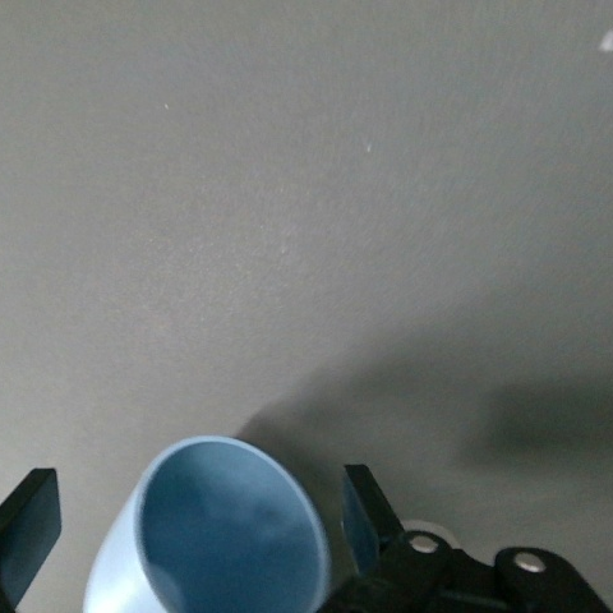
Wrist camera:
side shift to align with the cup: 0.4 cm to the right
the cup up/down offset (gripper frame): 2.5 cm down
